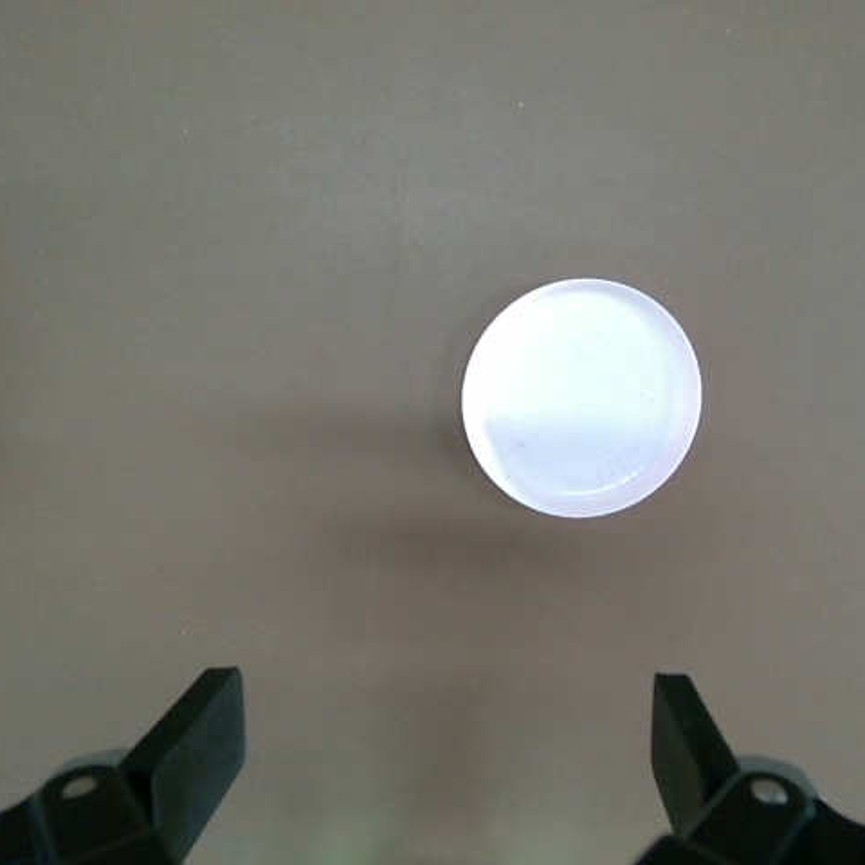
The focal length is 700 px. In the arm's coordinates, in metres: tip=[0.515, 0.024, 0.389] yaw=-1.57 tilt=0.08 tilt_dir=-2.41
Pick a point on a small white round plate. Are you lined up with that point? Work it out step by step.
Small white round plate: pixel (581, 379)
Spot straight below the gripper: (453, 424)
Gap right in the picture ≈ 0.100 m
Gap up in the picture ≈ 0.034 m
Picture right, in the arm's axes = (cos(yaw), sin(yaw)) = (cos(-1.57), sin(-1.57)) = (0.001, -1.000)
Picture up, in the arm's axes = (-sin(yaw), cos(yaw)) = (1.000, 0.001)
Move = gap right * picture right + gap up * picture up = 0.100 * (0.001, -1.000) + 0.034 * (1.000, 0.001) = (0.034, -0.100) m
Target = tip + move = (0.515, 0.024) + (0.034, -0.100) = (0.549, -0.076) m
Distance to move = sqrt(0.034^2 + (-0.100)^2) = 0.106 m
Lined up (within 0.02 m)? 0.106 >= 0.02, so no
